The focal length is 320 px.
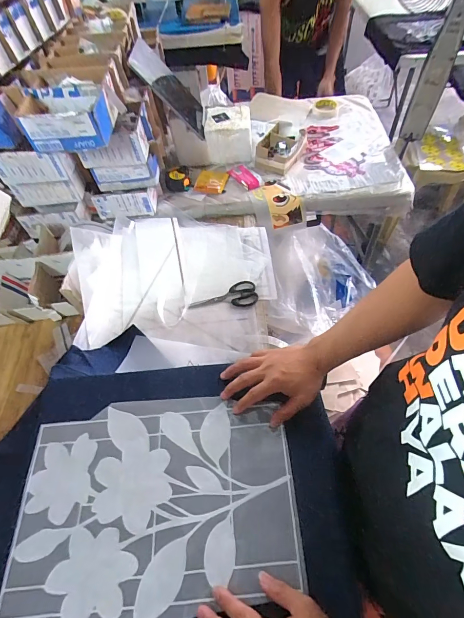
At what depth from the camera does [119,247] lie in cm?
86.4

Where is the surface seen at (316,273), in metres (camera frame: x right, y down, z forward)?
(0.347, -0.141, 1.288)

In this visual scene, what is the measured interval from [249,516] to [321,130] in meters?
1.236

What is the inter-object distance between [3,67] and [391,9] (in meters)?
2.112

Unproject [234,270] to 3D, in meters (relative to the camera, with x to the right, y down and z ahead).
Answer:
(0.011, -0.100, 0.845)

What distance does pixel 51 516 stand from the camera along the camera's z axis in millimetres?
459

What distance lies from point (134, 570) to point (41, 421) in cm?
27.1

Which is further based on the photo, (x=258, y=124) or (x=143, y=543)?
(x=258, y=124)

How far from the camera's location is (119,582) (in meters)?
0.411

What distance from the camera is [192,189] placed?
1.007 metres

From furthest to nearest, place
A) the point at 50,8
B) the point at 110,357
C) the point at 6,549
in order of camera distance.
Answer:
the point at 50,8
the point at 110,357
the point at 6,549

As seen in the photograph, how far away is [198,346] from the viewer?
0.736 metres

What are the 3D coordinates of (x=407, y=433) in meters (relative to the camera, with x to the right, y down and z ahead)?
(0.178, 0.126, 0.312)

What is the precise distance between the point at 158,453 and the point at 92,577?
0.528 feet

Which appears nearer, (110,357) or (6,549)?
(6,549)

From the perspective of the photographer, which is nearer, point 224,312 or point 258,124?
point 224,312

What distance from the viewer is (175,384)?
21.55 inches

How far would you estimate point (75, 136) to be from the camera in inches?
26.97

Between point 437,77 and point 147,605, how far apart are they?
4.569 ft

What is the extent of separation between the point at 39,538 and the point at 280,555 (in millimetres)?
328

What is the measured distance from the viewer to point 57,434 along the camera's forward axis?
0.523m

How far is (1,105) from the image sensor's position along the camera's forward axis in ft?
2.344

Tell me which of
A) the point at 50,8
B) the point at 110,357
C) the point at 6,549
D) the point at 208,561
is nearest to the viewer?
the point at 208,561
